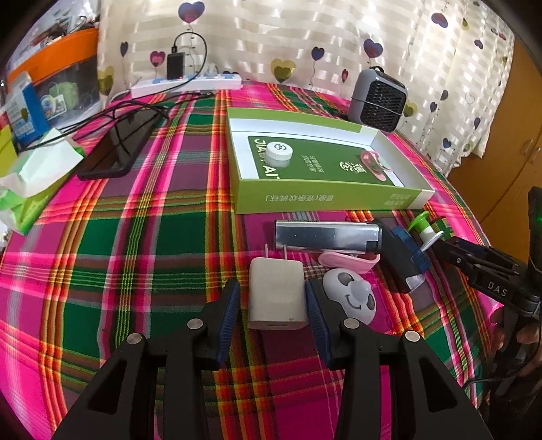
For someone standing in front of the camera and facing it, is the plaid cloth at [132, 253] to their left or right? Return JSON. -> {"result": "right"}
If the white charger and the white power strip were towed in a line straight toward the camera, would the white power strip be in front? Return JSON. -> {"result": "no"}
Moving straight from the camera at a steady speed, which of the white charger or the white power strip would be reached sooner? Return JSON. -> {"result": "the white charger"}
